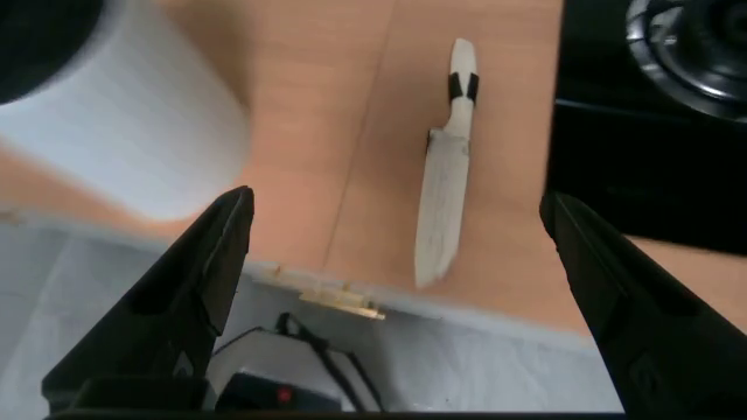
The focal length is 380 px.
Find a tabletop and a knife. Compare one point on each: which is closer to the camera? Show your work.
Tabletop: at (350, 117), depth ≈ 39.0 cm
Knife: at (449, 187), depth ≈ 35.1 cm
Compare the depths: 35.1 < 39.0
Closer: knife
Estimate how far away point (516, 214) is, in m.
0.34
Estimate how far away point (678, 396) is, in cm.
6.9
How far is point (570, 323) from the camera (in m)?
0.31
